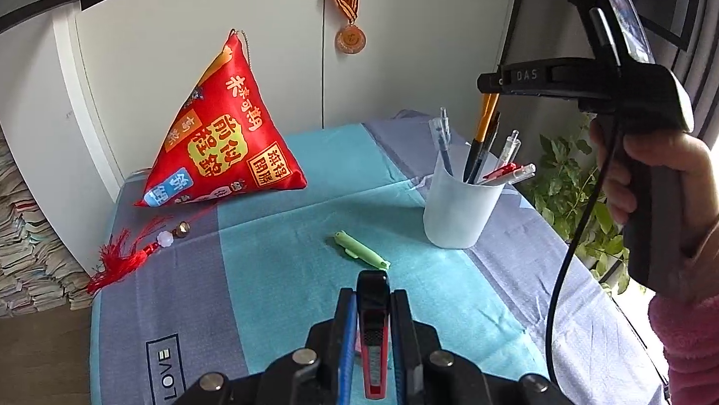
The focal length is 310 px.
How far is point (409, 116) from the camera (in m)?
0.57
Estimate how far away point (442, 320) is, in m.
0.27
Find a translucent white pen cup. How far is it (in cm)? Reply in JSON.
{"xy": [459, 210], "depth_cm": 28.8}
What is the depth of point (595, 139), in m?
0.15
